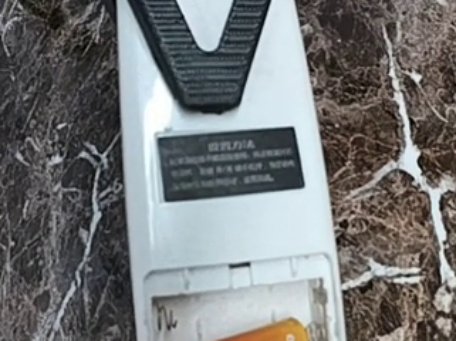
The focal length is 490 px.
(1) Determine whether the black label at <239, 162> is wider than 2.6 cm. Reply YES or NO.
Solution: NO
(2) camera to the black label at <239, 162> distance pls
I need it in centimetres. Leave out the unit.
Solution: 12.3
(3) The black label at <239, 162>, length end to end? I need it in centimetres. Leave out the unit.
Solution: 3.5
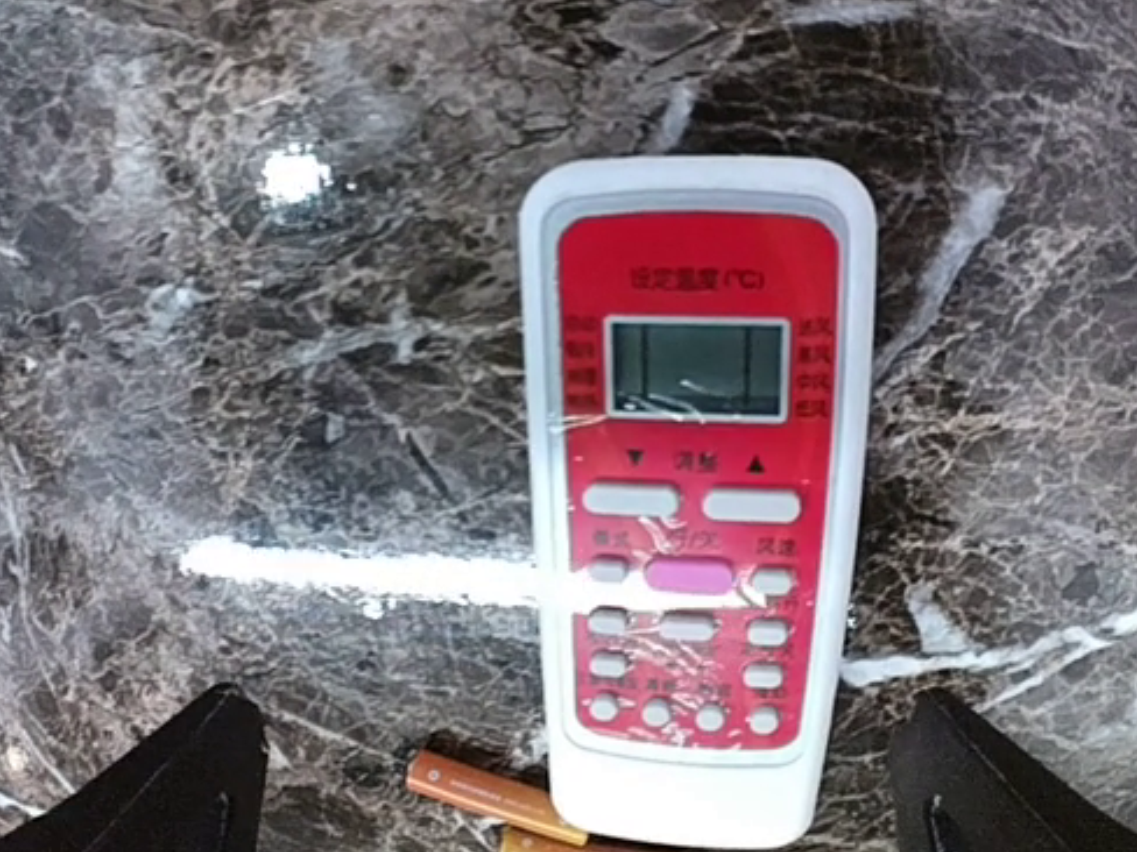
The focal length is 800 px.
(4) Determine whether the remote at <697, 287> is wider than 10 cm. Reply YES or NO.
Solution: NO
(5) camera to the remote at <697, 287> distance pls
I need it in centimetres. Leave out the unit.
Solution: 11.5
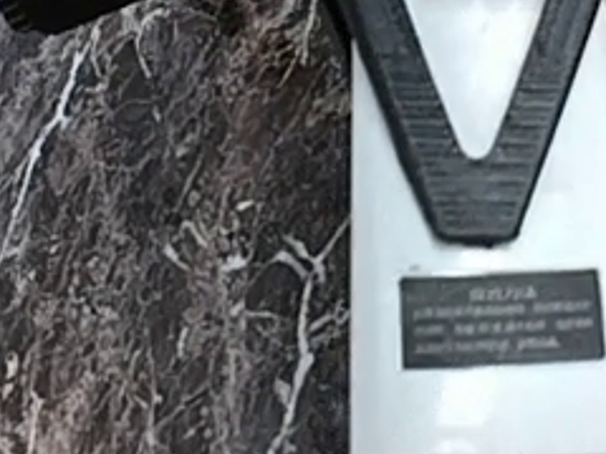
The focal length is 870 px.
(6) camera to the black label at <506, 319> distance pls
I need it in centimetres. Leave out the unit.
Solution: 15.1
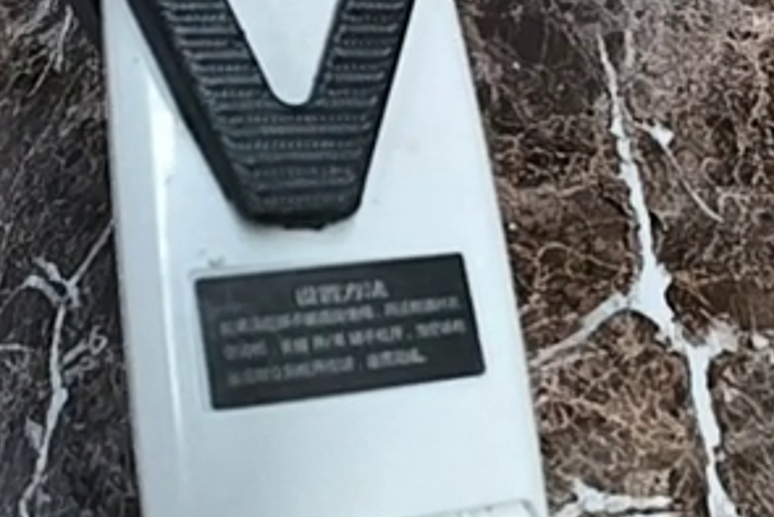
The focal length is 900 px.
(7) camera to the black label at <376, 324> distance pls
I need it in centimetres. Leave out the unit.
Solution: 11.4
